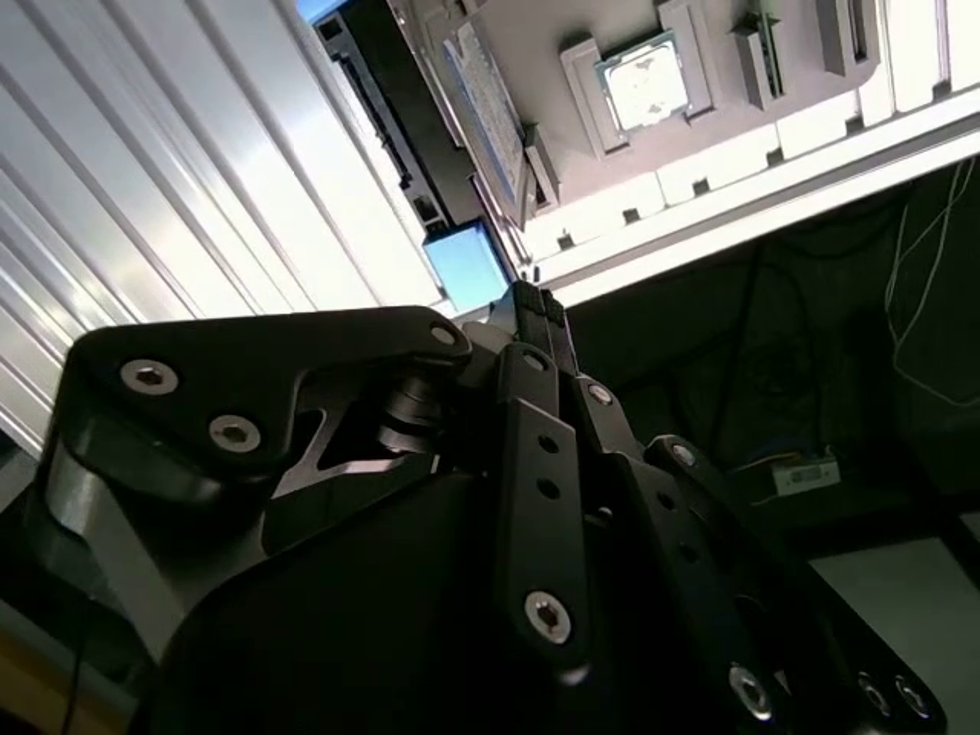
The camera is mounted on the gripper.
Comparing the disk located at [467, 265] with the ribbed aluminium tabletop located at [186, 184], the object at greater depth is the ribbed aluminium tabletop.
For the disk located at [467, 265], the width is 2.1 cm.
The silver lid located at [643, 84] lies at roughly 28.7 cm from the camera.
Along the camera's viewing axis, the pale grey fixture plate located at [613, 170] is 32.3 cm out.
